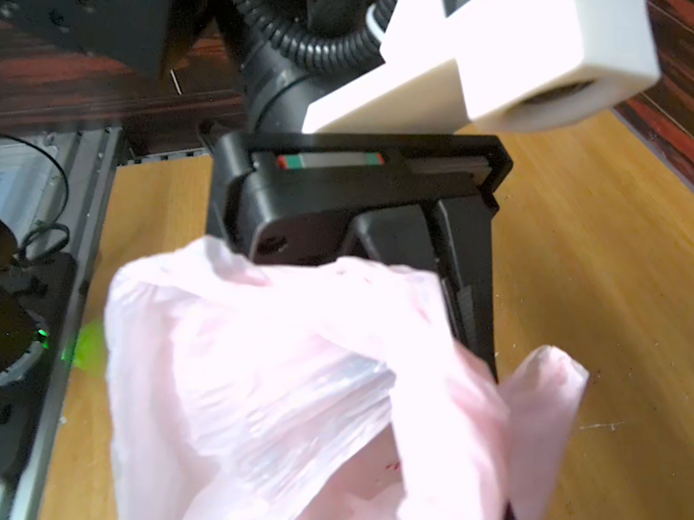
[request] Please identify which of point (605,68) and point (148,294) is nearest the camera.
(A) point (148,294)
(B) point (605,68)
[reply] (B) point (605,68)
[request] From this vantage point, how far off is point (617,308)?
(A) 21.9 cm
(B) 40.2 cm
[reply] (B) 40.2 cm
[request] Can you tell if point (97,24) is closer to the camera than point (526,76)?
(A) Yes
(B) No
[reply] (B) No
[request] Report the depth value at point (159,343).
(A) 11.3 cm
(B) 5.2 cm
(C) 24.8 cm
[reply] (A) 11.3 cm
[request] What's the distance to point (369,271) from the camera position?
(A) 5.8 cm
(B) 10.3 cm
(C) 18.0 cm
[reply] (B) 10.3 cm
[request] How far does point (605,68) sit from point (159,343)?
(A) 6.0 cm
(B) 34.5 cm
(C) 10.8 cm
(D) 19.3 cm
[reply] (C) 10.8 cm
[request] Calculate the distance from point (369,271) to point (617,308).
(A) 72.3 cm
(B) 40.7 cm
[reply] (B) 40.7 cm
